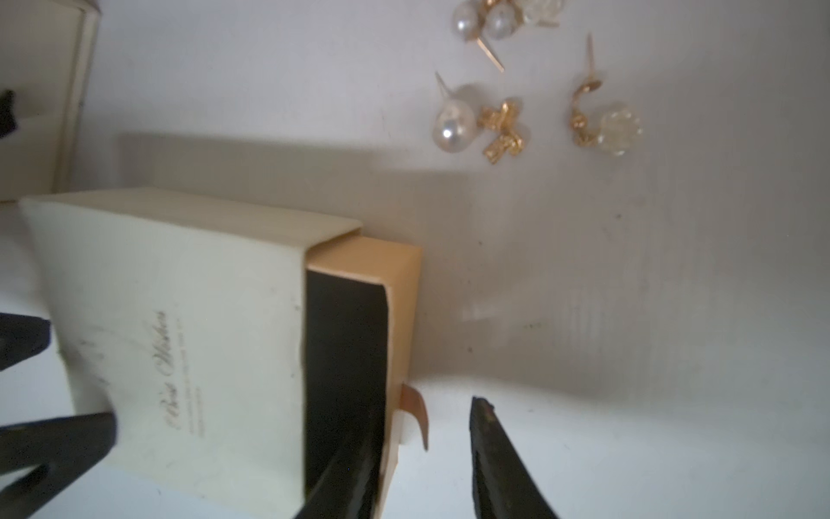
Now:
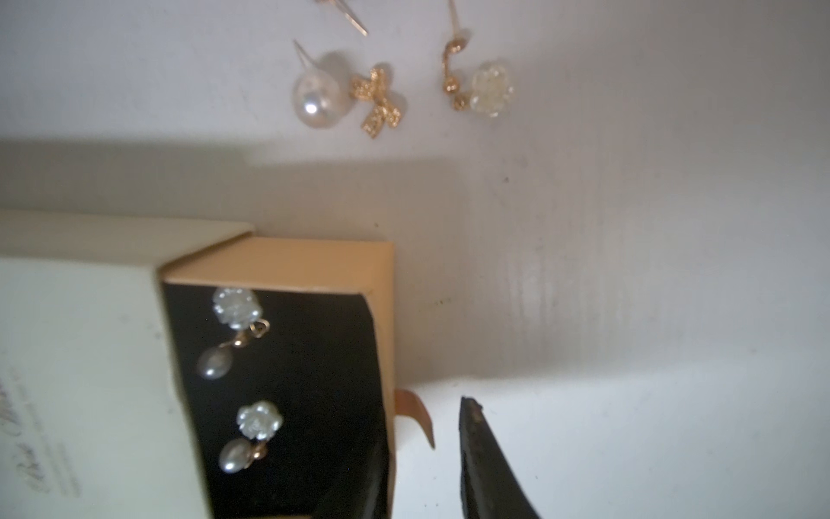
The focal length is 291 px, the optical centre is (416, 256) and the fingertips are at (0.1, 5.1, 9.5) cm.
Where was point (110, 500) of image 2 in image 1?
[225, 445]
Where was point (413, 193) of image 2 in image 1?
[521, 217]
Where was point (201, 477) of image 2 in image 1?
[303, 439]
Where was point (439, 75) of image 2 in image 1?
[567, 112]
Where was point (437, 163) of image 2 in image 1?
[551, 192]
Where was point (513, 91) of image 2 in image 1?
[641, 133]
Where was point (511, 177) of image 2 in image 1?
[623, 215]
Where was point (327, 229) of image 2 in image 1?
[433, 240]
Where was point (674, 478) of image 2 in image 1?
out of view
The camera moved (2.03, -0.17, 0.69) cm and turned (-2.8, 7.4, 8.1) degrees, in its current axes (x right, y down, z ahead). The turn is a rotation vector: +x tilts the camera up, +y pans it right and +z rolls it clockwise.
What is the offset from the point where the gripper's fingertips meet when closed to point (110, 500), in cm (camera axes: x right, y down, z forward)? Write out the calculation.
Same point in image 1: (225, 445)
Lens distortion: small
Corrected for the turn = (225, 445) rotated by (2.8, -7.4, -8.1) degrees = (205, 470)
Shift in x = 205 − 110 = 95 px
Pixels from centre = 205 − 416 = -211 px
Depth = (focal length × move right − pixels from centre × move ahead) ÷ shift = (291 × 2.03 − (-211) × 0.69) ÷ 95 = (590.73 − (-145.59)) ÷ 95 = 736.32 ÷ 95 = 7.8 cm
Right of the camera ≈ -8.2 cm
Down from the camera ≈ 6.1 cm
From the fingertips = (right, down, depth) − fingertips = (-8.2, 6.1, 7.8) − (0.1, 5.1, 9.5) = (-8.3, 1.0, -1.7) cm
Between the fingers? no
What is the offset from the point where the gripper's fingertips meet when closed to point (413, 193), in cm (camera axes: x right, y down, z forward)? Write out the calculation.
Same point in image 1: (521, 217)
Lens distortion: small
Corrected for the turn = (521, 217) rotated by (2.8, -7.4, -8.1) degrees = (474, 193)
Shift in x = 474 − 413 = 61 px
Pixels from centre = 474 − 416 = 58 px
Depth = (focal length × move right − pixels from centre × move ahead) ÷ shift = (291 × 2.03 − 58 × 0.69) ÷ 61 = (590.73 − 40.02) ÷ 61 = 550.71 ÷ 61 = 9.0 cm
Right of the camera ≈ -0.1 cm
Down from the camera ≈ -1.8 cm
From the fingertips = (right, down, depth) − fingertips = (-0.1, -1.8, 9.0) − (0.1, 5.1, 9.5) = (-0.2, -6.9, -0.5) cm
Between the fingers? no
